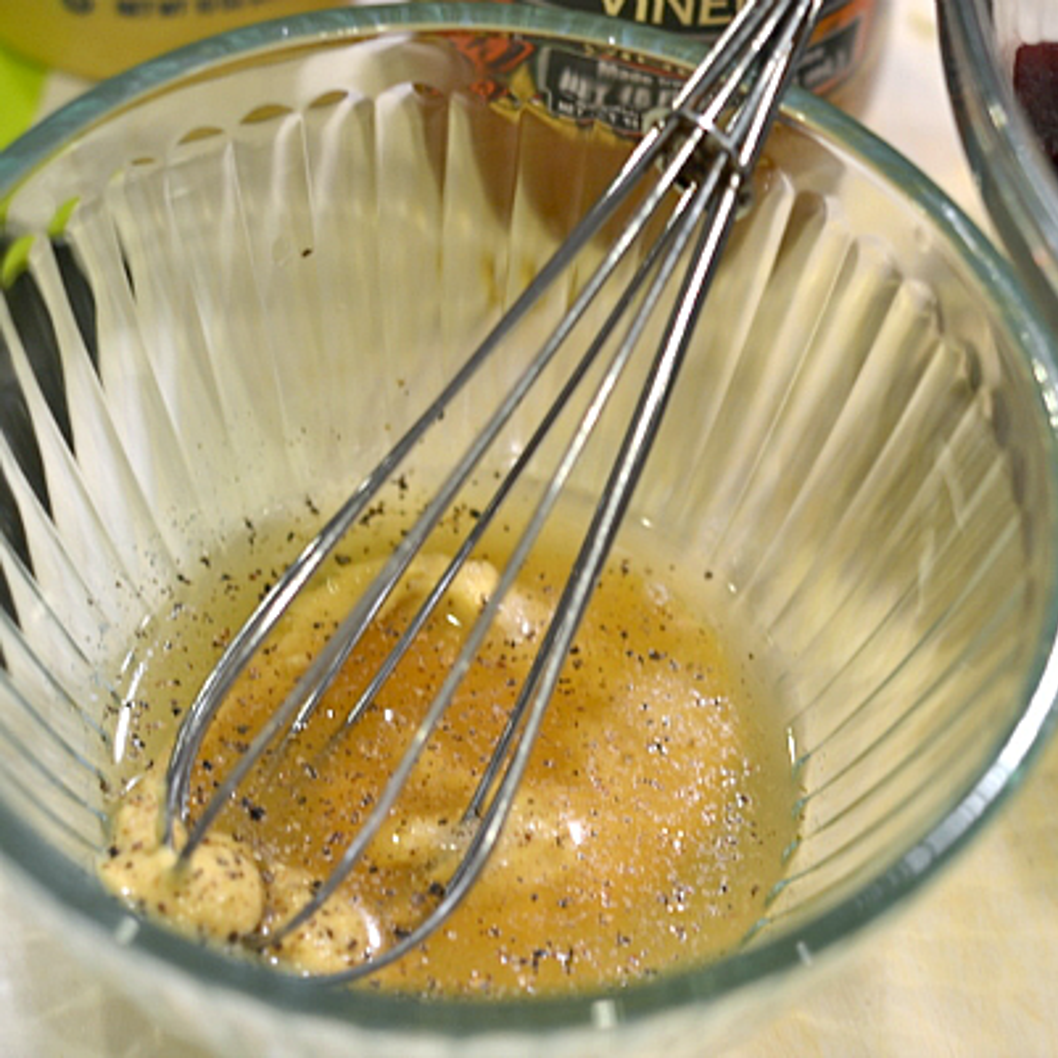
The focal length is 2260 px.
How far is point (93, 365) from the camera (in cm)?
28.7
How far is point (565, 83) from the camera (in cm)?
29.6
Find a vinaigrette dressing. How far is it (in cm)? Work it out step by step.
Position in the image: (581, 821)
Endpoints: (127, 784), (792, 784)
Apparent size = 792 - 127 = 665 px
Physical size ~ 8.3 cm
Depth = focal length * physical size / apparent size = 2260 * 8.3 / 665 = 28.2 cm
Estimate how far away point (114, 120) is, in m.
0.276
